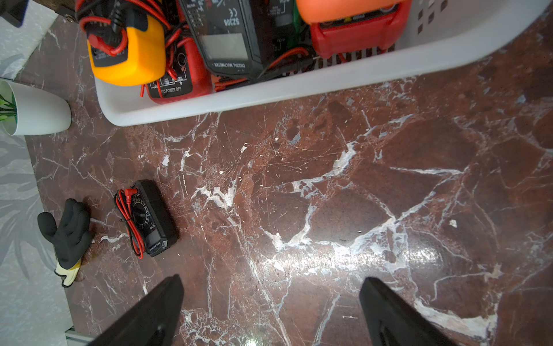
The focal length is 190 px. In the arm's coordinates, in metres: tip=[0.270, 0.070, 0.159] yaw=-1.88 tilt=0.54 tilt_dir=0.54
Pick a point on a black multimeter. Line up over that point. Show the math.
Black multimeter: pixel (229, 25)
Going straight down, the gripper lands at: (323, 204)
Offset right in the image ≈ -0.053 m
Offset up in the image ≈ 0.144 m
Image right, in the arm's axes = (cos(yaw), sin(yaw)) = (cos(-1.88), sin(-1.88)) = (-0.304, -0.953)
Image up, in the arm's axes = (-sin(yaw), cos(yaw)) = (0.953, -0.304)
Move = offset right · image right + offset up · image up = -0.053 · (-0.304, -0.953) + 0.144 · (0.953, -0.304) = (0.153, 0.007) m
Target = tip + move = (0.270, 0.070) + (0.153, 0.007) = (0.423, 0.077) m
Distance to move = √(0.153² + 0.007²) = 0.153 m
Lined up before the move (within 0.02 m)? 0.153 ≥ 0.02, so no
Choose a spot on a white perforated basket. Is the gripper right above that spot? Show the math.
White perforated basket: pixel (461, 25)
Going straight down, the gripper lands at: (323, 204)
Offset right in the image ≈ 0.081 m
Offset up in the image ≈ 0.121 m
Image right, in the arm's axes = (cos(yaw), sin(yaw)) = (cos(-1.88), sin(-1.88)) = (-0.304, -0.953)
Image up, in the arm's axes = (-sin(yaw), cos(yaw)) = (0.953, -0.304)
Move = offset right · image right + offset up · image up = 0.081 · (-0.304, -0.953) + 0.121 · (0.953, -0.304) = (0.091, -0.114) m
Target = tip + move = (0.270, 0.070) + (0.091, -0.114) = (0.361, -0.044) m
Distance to move = √(0.091² + (-0.114)²) = 0.146 m
Lined up (within 0.02 m)? 0.146 ≥ 0.02, so no
